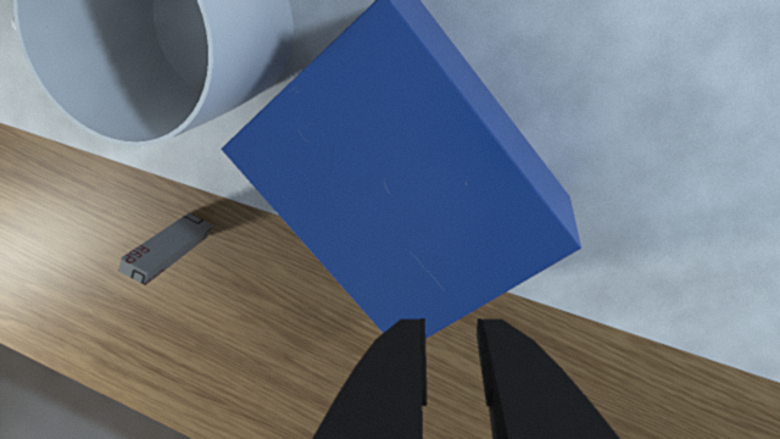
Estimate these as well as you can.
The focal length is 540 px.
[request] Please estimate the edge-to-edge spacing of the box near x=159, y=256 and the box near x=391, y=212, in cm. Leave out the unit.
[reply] 9
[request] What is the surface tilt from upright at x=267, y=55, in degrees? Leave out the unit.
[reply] 3
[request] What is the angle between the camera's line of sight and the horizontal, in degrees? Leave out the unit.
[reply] 64
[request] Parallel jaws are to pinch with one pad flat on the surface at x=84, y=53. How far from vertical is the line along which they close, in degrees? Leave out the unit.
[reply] 89
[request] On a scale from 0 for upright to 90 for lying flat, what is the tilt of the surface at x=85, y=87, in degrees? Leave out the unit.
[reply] 1
